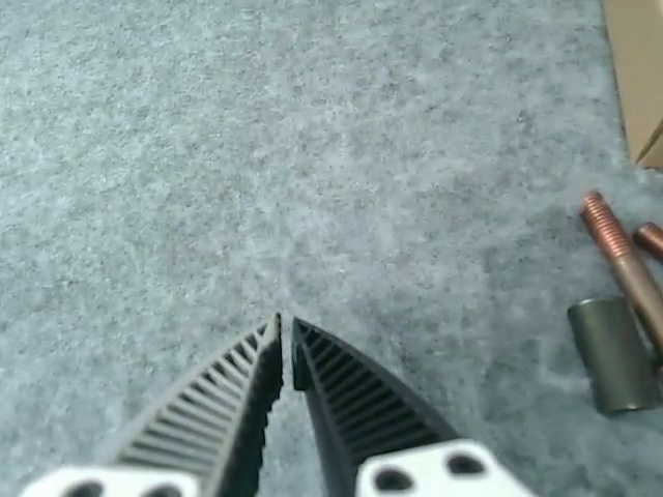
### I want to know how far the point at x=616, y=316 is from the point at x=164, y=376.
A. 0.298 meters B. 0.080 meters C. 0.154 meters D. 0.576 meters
C

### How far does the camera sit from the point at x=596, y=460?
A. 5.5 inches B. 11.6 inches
A

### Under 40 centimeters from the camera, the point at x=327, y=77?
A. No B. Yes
B

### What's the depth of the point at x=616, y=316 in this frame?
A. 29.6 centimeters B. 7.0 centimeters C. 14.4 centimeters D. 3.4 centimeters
C

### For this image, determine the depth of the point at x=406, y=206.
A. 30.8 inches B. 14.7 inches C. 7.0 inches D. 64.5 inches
C

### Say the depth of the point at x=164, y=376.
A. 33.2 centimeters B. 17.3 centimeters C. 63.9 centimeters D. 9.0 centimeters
B

